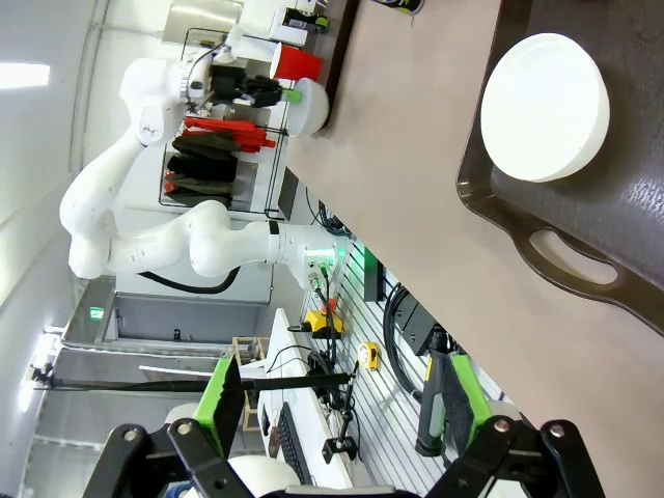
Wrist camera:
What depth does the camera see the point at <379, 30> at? 58.3 cm from the camera.
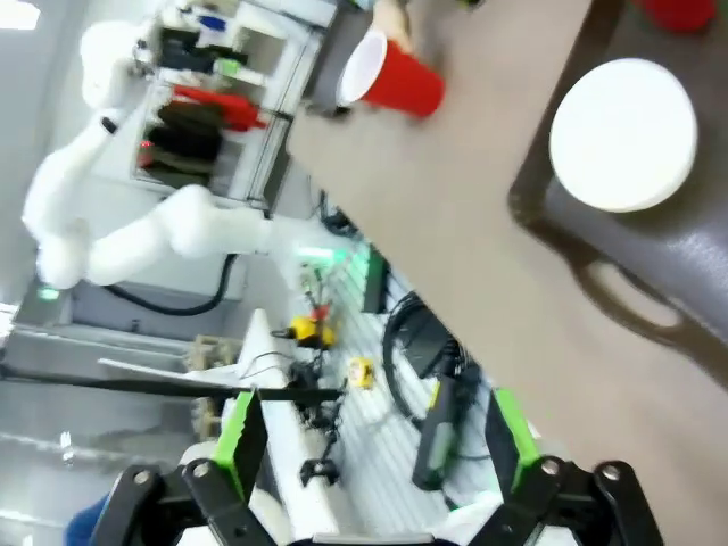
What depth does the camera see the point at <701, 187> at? 21.4 cm from the camera.
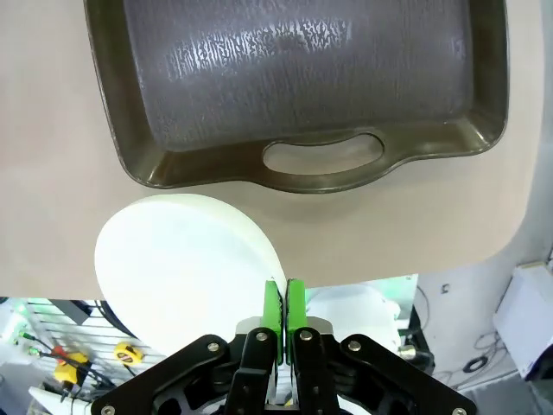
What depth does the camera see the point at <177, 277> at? 16.3 cm from the camera.
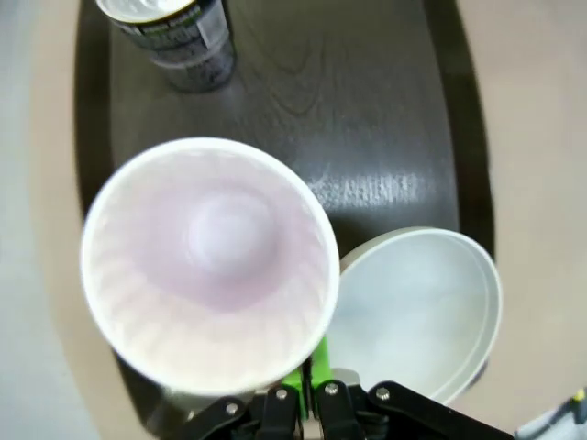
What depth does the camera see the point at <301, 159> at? 22.1 cm from the camera.
